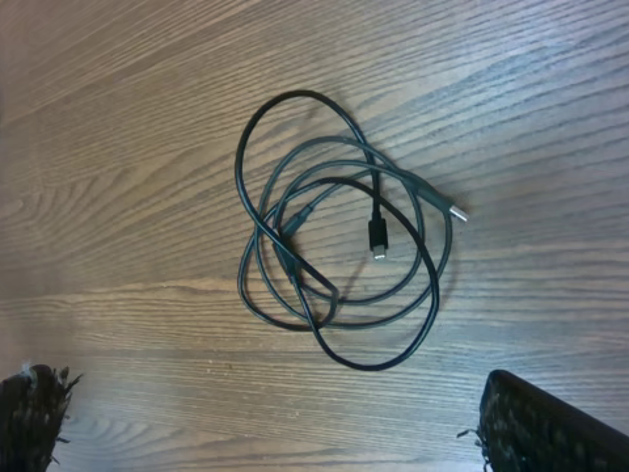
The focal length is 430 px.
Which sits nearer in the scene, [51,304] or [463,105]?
[463,105]

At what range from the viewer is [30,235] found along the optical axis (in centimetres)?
48.9

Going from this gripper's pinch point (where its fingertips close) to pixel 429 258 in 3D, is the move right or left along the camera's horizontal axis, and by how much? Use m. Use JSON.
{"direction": "right", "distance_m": 0.089}

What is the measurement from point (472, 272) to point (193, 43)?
29.0 cm

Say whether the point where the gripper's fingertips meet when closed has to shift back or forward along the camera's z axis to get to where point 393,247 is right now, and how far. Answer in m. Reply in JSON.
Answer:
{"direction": "forward", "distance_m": 0.229}

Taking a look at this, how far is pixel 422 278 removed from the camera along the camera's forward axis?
1.051 feet

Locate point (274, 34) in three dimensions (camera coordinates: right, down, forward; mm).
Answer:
(-31, -156, 326)

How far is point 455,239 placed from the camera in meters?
0.31

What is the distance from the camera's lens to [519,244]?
0.956 feet

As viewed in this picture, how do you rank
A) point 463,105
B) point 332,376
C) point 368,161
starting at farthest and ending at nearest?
point 332,376
point 368,161
point 463,105

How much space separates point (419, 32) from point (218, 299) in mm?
276

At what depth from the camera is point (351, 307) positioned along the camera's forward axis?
0.35 meters

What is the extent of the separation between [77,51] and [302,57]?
0.817 feet

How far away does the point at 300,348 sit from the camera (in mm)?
372

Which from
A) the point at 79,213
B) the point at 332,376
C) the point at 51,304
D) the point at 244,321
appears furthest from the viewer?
the point at 51,304

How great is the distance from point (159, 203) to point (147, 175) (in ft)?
0.10

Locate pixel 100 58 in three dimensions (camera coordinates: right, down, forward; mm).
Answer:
(-210, -174, 396)

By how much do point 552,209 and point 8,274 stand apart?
1.990 feet

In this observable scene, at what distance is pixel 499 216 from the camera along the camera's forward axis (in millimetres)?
292

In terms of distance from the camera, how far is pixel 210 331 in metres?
0.41

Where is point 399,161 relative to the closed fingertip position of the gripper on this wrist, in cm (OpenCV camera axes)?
(6.8, -8.7, 21.5)

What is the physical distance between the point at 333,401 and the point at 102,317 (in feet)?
0.92

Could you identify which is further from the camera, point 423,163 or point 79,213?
point 79,213

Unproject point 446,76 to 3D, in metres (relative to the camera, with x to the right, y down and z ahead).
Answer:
(0.086, -0.105, 0.288)

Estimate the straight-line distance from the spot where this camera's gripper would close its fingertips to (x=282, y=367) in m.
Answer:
0.30

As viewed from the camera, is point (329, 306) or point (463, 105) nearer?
point (463, 105)

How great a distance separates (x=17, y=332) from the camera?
21.20 inches
